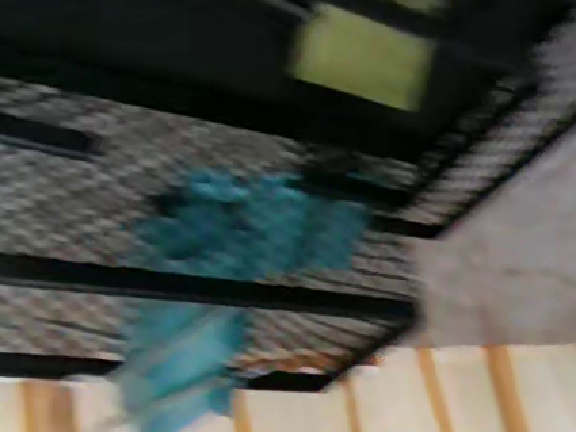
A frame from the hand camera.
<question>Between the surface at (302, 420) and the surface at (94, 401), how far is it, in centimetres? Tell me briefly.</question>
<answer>From the surface at (94, 401) to the surface at (302, 420) it is 11.4 cm.</answer>
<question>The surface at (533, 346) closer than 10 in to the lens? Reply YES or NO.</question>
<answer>NO</answer>
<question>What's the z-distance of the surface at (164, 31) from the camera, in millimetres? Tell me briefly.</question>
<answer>In this image, the depth of the surface at (164, 31) is roughly 221 mm.</answer>
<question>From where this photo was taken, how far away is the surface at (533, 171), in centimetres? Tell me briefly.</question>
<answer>The surface at (533, 171) lies at roughly 29.8 cm from the camera.</answer>
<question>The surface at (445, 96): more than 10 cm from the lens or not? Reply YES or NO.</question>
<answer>YES</answer>
